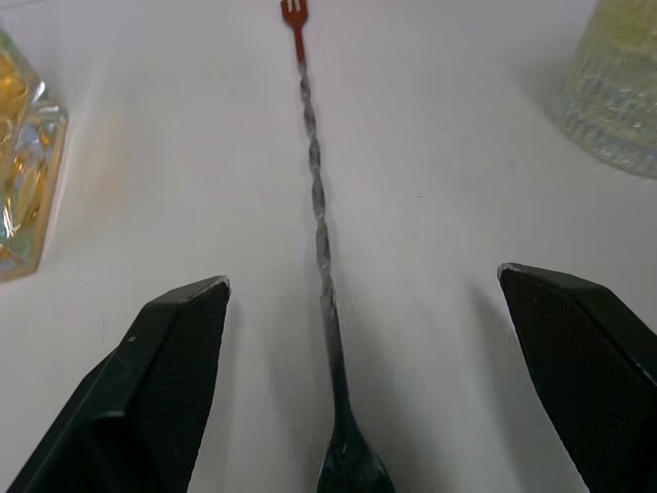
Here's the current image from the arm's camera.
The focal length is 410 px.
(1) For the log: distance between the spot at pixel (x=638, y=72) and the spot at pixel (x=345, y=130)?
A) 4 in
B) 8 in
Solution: A
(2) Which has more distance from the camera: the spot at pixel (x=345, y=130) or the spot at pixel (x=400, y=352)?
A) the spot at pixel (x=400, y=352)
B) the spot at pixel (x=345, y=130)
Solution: B
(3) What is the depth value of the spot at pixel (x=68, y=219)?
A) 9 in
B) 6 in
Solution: B
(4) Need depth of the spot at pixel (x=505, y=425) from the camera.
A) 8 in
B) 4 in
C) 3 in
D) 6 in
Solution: B
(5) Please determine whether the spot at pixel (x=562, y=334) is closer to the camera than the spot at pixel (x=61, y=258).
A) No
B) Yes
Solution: B
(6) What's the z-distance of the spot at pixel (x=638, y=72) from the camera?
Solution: 5 in
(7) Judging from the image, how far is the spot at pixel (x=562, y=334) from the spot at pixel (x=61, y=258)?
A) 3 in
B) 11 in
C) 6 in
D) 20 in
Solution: C
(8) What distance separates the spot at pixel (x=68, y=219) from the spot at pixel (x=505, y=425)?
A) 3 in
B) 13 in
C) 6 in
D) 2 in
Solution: C
